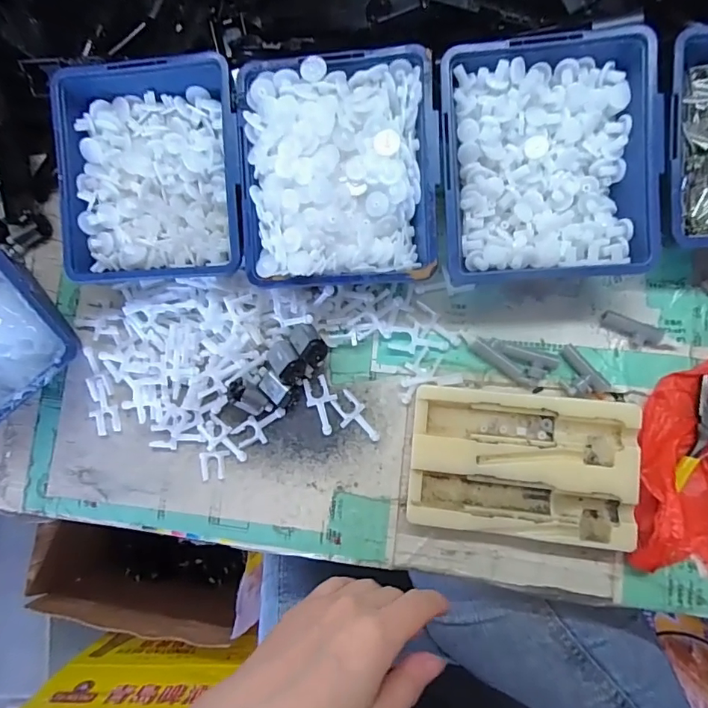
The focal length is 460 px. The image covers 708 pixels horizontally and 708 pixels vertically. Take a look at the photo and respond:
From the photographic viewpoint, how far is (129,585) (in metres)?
0.74

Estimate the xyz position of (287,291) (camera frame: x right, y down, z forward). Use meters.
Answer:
(-0.045, -0.043, 0.316)

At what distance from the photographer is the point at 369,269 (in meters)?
0.30

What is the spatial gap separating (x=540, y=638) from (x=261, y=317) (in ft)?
0.99

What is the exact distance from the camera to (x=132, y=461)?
0.34 meters

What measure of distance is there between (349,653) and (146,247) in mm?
273

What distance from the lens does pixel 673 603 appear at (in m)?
0.29

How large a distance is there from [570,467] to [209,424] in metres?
0.24

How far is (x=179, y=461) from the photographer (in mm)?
335

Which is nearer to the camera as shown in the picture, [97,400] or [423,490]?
[423,490]

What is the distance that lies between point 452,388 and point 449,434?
1.21 inches

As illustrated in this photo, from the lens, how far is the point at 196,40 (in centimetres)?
33.9

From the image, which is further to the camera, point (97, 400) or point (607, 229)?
point (97, 400)

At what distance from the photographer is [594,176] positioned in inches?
11.43

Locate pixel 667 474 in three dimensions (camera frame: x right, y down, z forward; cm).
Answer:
(19.1, 7.4, 28.0)

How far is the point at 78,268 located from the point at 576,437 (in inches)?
13.75

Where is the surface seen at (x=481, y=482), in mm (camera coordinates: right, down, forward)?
(82, 83, 297)

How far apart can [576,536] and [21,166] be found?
48.3 centimetres

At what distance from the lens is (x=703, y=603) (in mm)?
288

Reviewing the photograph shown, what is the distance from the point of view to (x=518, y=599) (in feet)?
1.08

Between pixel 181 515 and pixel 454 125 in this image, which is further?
pixel 181 515
